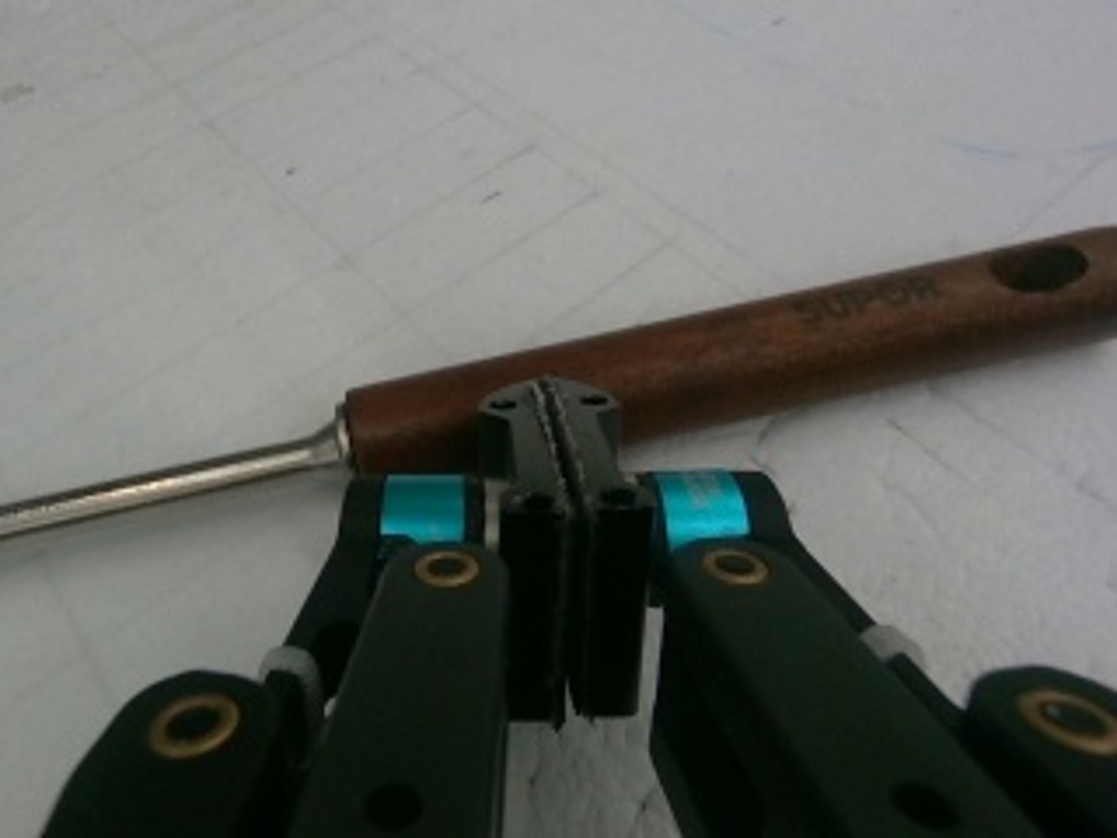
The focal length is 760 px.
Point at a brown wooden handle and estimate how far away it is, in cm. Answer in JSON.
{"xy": [713, 368], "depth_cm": 10.0}
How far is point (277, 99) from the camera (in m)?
0.173
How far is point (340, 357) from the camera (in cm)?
13.1
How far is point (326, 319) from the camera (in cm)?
13.6
